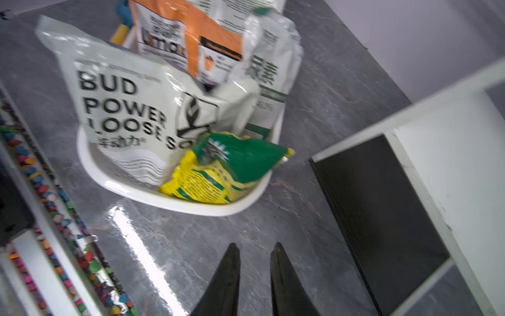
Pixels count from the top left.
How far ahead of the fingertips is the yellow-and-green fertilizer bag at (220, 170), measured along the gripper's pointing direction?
10.2 cm
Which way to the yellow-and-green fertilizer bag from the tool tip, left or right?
Left
